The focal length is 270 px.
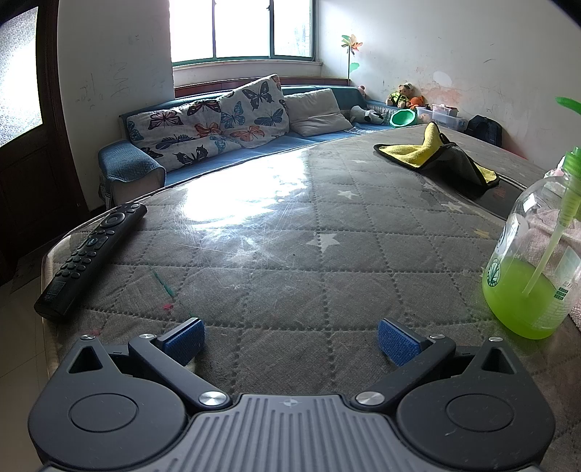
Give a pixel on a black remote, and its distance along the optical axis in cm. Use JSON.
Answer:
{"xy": [91, 257], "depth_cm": 18.5}

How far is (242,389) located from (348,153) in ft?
1.340

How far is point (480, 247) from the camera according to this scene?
0.222 metres

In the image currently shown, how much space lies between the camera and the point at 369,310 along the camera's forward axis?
168 mm

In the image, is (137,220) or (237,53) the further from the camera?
(237,53)

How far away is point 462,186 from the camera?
1.142ft

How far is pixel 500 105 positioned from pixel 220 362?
2.699 meters

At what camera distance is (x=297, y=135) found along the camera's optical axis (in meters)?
1.802

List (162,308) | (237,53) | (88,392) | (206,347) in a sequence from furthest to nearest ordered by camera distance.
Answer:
(237,53) → (162,308) → (206,347) → (88,392)

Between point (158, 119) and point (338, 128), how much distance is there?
1341mm

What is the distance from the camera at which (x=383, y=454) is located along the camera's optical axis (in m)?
0.042

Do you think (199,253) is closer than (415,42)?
Yes

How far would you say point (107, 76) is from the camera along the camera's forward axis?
1.067 metres

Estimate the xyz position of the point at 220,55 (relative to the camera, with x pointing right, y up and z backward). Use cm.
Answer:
(-71.5, 201.2, -208.8)

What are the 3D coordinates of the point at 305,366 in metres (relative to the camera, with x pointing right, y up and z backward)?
(0.008, -0.060, -0.137)

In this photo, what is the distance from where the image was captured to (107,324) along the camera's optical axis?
0.153 metres

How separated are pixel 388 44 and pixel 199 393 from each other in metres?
3.116

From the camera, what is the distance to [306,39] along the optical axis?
2.544 meters

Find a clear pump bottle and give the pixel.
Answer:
[534, 268]
